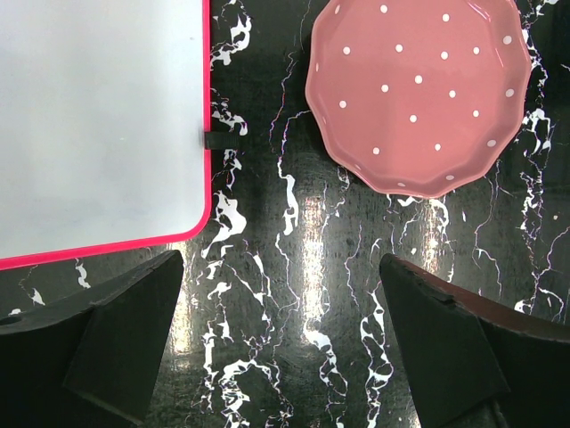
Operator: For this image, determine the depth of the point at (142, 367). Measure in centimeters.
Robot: The camera is 10.9 centimeters from the point at (142, 367).
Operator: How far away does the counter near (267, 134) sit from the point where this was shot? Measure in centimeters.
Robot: About 29.1 centimeters from the camera.
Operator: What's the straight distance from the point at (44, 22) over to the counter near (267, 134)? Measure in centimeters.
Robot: Around 16.1 centimeters.
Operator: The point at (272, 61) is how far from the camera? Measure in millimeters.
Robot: Somewhere near 284 millimeters.
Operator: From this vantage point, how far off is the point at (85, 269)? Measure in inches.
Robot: It's 11.2 inches away.
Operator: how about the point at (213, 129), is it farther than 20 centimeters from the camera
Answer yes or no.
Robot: yes
